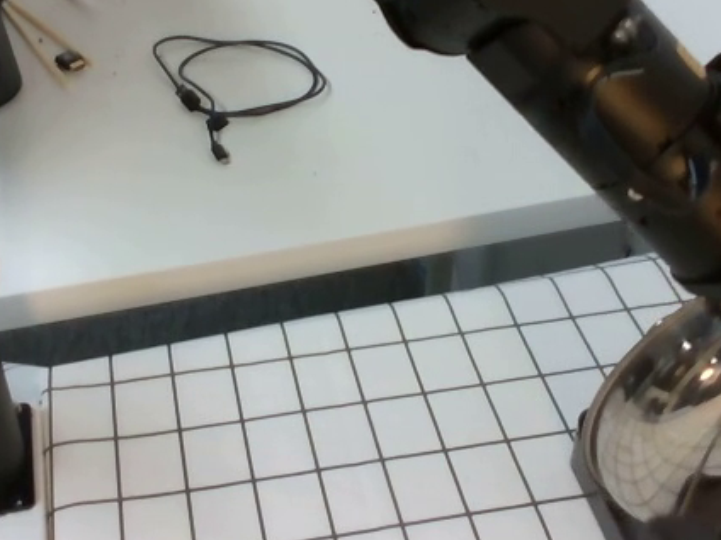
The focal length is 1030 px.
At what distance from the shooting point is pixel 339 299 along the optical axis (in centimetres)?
76.6

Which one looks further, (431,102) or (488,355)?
(431,102)

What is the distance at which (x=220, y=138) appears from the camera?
0.854m

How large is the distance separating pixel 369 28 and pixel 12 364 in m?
0.495

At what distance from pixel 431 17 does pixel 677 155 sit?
96 millimetres

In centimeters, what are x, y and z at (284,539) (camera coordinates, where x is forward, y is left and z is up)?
(57.6, 4.3, -15.2)

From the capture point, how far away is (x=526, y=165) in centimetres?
83.2

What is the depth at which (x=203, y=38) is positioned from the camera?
38.60 inches

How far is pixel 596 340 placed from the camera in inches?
27.57

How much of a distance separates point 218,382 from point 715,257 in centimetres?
36.4

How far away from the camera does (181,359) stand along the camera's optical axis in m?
0.676

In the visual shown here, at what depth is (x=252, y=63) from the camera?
0.943 meters

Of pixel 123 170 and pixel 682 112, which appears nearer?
pixel 682 112

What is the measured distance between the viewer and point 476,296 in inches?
28.73

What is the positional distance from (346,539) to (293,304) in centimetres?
22.1

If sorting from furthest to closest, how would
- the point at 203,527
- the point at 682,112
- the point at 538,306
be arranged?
1. the point at 538,306
2. the point at 203,527
3. the point at 682,112

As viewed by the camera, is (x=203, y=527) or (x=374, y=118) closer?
(x=203, y=527)

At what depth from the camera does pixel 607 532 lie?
23.01 inches

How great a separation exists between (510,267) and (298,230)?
16.9 cm

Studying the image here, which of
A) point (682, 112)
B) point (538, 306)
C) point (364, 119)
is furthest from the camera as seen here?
point (364, 119)

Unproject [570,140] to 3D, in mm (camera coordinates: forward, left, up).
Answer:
(366, -72, 45)

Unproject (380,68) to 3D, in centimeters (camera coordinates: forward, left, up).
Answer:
(93.7, -1.7, 18.0)
